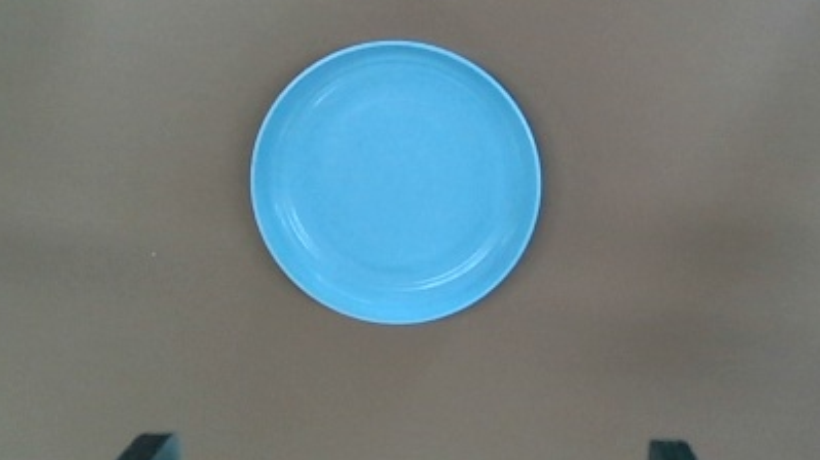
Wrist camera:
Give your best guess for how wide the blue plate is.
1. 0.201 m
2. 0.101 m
1

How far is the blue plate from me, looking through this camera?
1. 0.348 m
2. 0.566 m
2

